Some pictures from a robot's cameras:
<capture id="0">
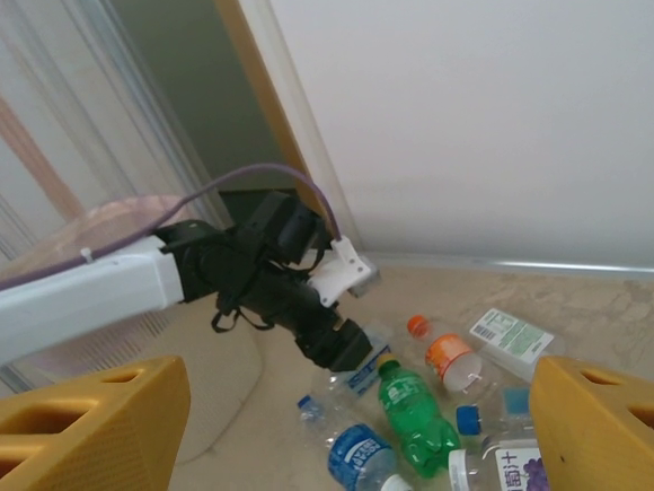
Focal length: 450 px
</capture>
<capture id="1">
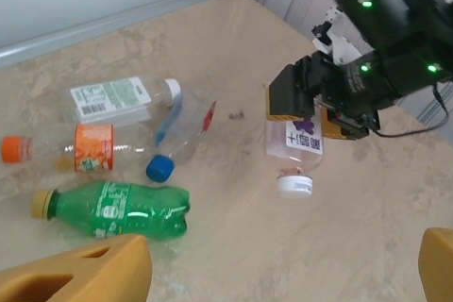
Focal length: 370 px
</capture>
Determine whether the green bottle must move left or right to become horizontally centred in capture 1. Right.
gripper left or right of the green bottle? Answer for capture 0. Left.
